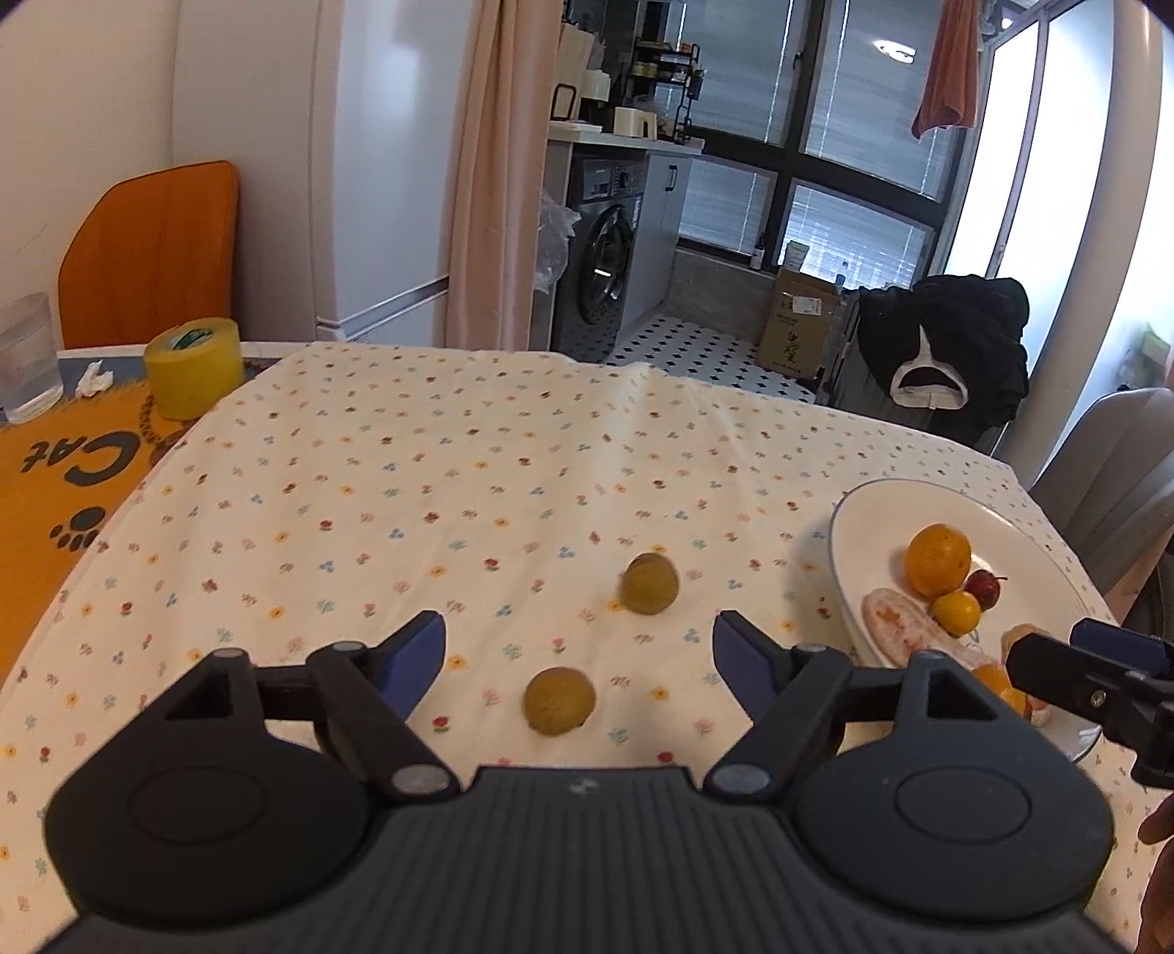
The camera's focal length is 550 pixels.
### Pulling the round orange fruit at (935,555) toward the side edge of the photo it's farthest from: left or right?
Left

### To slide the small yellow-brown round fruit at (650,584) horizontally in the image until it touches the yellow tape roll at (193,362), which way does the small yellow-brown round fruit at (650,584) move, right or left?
Left

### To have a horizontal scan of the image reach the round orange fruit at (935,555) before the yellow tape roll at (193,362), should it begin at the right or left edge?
Right

